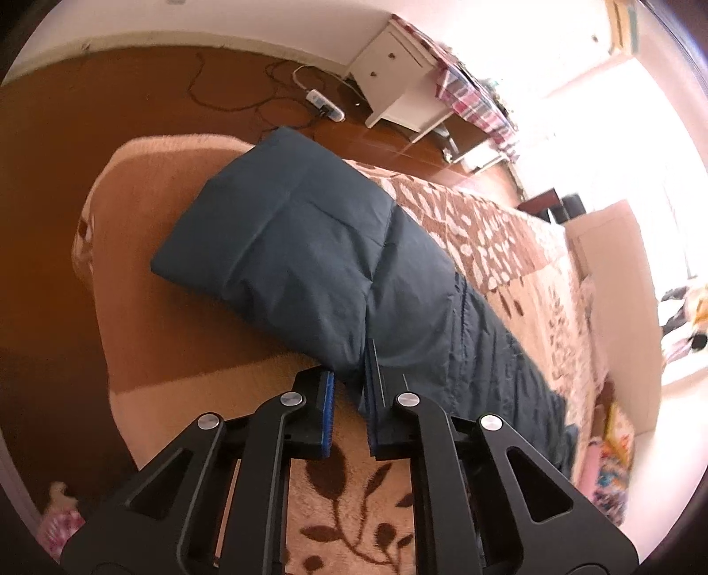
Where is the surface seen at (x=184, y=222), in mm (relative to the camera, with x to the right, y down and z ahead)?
(-73, -26, 101)

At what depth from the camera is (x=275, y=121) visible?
867 millimetres

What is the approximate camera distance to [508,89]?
4.666 feet

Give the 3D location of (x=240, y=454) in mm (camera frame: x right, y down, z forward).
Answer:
(-32, 50, 62)

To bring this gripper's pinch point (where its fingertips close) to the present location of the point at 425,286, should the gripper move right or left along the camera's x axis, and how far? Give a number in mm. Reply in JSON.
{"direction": "right", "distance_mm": 47}

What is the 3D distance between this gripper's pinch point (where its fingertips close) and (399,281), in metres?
0.048

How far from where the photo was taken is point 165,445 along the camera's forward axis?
0.077 metres

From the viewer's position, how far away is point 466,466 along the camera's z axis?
0.061 meters

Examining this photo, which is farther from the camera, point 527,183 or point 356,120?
point 527,183

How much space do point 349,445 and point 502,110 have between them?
2002 millimetres

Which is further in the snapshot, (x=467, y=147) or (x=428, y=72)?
(x=467, y=147)

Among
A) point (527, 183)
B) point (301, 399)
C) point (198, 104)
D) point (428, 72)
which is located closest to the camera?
point (301, 399)

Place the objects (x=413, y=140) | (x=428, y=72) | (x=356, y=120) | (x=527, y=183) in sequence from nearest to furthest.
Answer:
(x=428, y=72) → (x=356, y=120) → (x=413, y=140) → (x=527, y=183)

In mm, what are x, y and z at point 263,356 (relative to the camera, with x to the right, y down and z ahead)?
(-39, 34, 114)

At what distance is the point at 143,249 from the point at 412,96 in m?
1.312

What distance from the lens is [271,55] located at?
0.969 metres

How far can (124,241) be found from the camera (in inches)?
3.73

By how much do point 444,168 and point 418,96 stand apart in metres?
0.678

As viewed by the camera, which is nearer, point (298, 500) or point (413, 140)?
point (298, 500)

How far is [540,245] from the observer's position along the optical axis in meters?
0.604

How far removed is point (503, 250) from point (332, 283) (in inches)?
13.60

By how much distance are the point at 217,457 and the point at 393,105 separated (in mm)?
1373

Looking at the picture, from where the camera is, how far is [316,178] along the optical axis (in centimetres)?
14.7

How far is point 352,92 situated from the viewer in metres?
1.243

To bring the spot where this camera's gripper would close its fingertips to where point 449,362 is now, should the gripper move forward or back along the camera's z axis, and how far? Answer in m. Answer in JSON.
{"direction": "forward", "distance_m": 0.027}

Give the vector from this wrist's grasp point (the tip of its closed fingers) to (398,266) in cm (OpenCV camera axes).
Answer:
(2.7, -4.3, 2.3)

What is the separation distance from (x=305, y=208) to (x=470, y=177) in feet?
7.153
